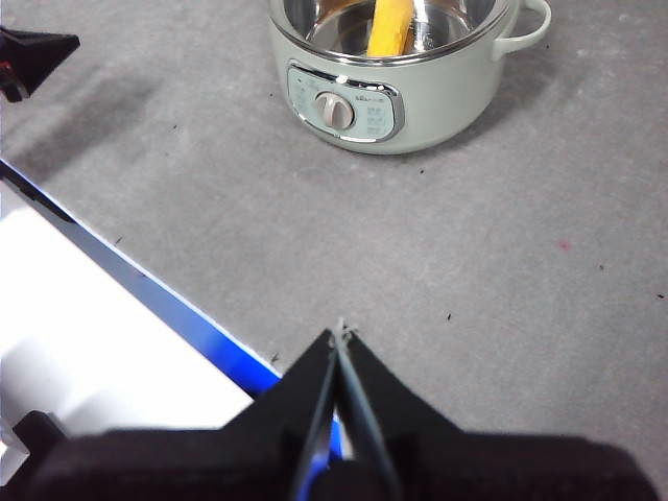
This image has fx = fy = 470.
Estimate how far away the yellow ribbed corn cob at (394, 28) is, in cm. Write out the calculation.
True size ≈ 3.9 cm
Edges: (372, 24), (407, 31)
Size in the image = √((407 - 372)² + (31 - 24)²) = 36 px
Depth = focal length · true size / size in the image = 470 · 3.9 / 36 = 50.9 cm
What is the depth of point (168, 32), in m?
0.639
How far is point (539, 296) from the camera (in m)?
0.426
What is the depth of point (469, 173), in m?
0.495
